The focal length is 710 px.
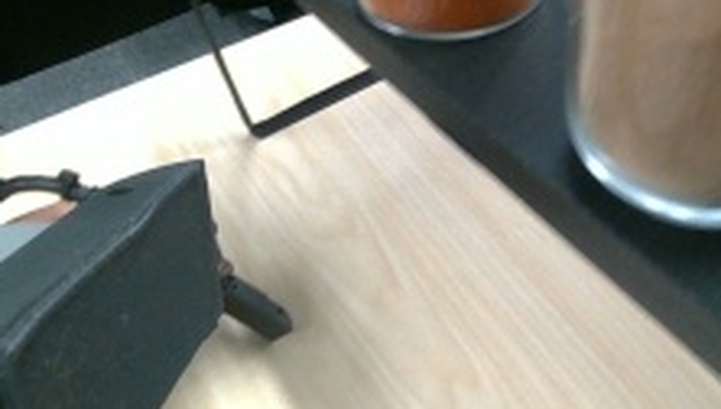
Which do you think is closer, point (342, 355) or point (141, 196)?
point (141, 196)

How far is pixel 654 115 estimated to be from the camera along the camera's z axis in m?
0.119

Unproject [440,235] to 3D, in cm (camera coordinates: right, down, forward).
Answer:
(4.6, 1.7, 40.2)

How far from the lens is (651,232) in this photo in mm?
134

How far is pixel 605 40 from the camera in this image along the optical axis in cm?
12.0

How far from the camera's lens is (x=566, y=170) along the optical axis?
5.83 inches

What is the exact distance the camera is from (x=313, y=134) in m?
0.477

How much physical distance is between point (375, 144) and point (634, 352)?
210 mm

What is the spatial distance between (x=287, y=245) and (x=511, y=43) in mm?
256

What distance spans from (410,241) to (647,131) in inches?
11.17

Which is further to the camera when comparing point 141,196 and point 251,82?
point 251,82

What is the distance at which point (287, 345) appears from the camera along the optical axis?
1.224 ft

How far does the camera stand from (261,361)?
1.212 feet

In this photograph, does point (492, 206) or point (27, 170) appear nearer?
point (492, 206)

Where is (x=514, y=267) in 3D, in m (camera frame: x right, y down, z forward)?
(0.084, 0.034, 0.379)

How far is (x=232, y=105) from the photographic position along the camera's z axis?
51.1cm

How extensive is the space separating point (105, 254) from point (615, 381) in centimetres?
30.0

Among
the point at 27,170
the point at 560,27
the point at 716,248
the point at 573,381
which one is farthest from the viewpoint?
the point at 27,170

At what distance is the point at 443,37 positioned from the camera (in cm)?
18.6

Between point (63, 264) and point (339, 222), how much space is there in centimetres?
35.0

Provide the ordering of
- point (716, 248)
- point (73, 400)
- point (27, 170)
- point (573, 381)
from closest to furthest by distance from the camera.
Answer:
point (73, 400) → point (716, 248) → point (573, 381) → point (27, 170)

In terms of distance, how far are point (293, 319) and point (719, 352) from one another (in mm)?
279

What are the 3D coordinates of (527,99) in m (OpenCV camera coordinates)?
(0.041, -0.025, 0.166)
